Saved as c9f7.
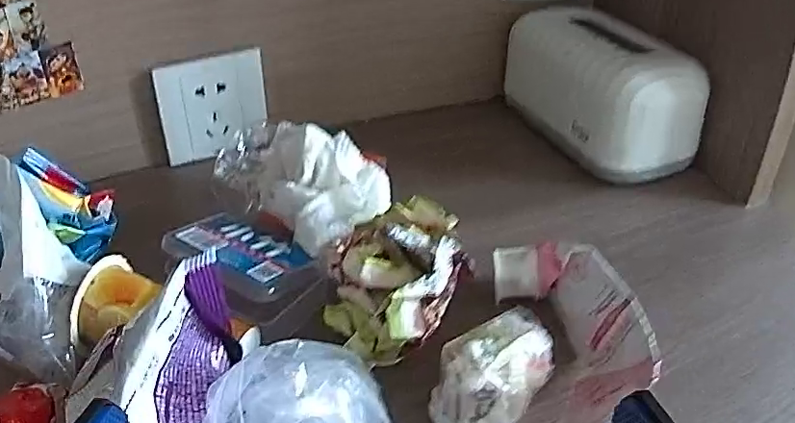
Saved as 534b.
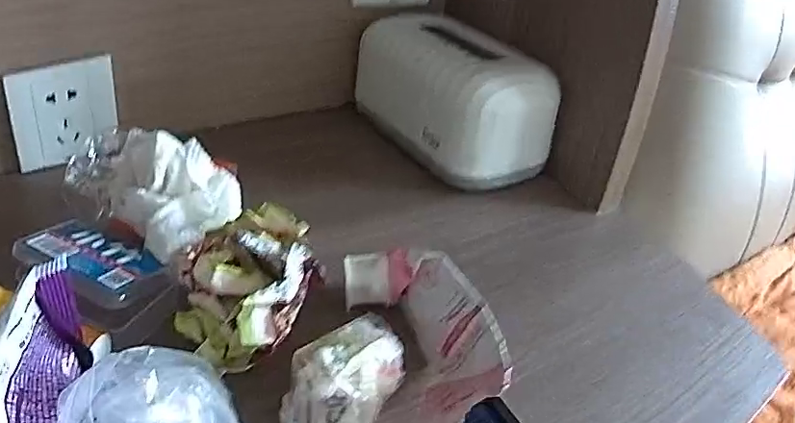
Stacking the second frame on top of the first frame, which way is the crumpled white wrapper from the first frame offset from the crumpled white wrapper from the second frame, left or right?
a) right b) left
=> a
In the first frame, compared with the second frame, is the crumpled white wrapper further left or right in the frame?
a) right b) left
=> a
